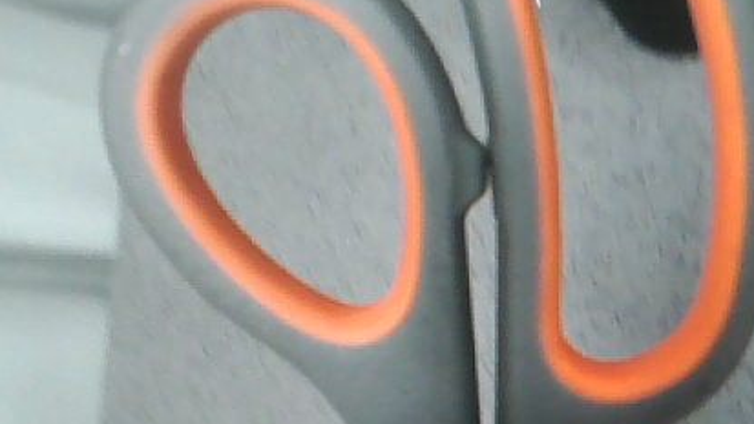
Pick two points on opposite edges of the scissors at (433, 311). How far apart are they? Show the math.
Physical size: about 6.9 cm
Edges: (199, 290), (748, 340)
Size in the image = sqrt((748 - 199)^2 + (340 - 290)^2) = 551 px
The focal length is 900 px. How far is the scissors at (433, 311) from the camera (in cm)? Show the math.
Distance = focal length * physical size / size in the image = 900 * 6.9 / 551 = 11.3 cm
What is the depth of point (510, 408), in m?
0.106
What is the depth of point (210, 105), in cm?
46.9
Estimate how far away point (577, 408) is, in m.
0.104
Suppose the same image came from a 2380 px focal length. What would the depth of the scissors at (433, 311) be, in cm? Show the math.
Distance = focal length * physical size / size in the image = 2380 * 6.9 / 551 = 29.8 cm
